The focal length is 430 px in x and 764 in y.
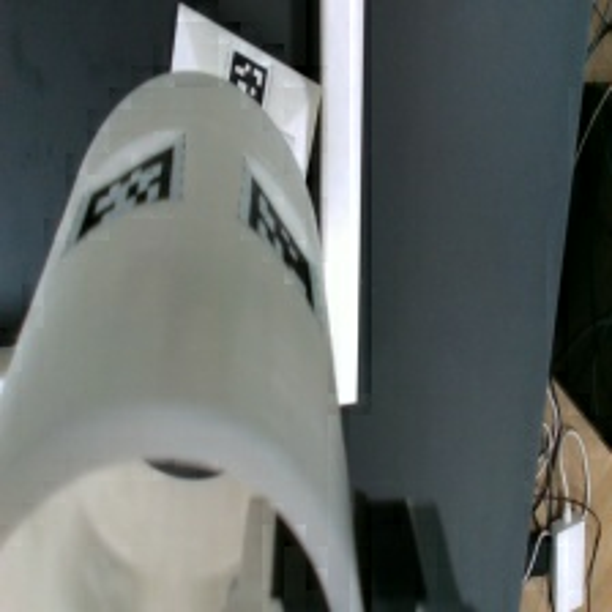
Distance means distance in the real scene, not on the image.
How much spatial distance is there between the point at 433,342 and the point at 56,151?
254mm

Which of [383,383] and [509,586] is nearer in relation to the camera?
[383,383]

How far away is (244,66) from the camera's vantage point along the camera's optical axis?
9.72 inches

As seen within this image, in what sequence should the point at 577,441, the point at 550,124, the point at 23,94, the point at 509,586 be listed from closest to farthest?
the point at 23,94 < the point at 550,124 < the point at 509,586 < the point at 577,441

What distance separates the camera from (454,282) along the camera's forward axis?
299 millimetres

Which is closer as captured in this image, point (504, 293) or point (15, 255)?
point (15, 255)

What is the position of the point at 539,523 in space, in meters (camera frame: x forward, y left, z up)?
(1.227, -0.649, -0.354)

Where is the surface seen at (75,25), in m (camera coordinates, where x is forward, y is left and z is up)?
(0.251, 0.137, 0.090)

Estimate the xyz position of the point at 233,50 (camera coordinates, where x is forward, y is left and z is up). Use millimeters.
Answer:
(247, 44, 81)

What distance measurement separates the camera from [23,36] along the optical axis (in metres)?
0.25

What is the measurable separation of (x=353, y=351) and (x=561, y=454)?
3.869 ft

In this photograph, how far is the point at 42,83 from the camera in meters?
0.26

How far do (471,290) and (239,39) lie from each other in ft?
0.59

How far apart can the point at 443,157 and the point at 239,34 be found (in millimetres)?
137

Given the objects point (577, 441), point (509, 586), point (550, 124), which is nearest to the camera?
point (550, 124)

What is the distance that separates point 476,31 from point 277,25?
0.407 feet

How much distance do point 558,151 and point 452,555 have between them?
18.4 cm

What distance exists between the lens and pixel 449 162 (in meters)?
0.28

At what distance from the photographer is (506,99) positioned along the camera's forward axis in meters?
0.28

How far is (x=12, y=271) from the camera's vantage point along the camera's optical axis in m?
0.27

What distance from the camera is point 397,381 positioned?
308 mm

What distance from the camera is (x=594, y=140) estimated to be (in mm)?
1075
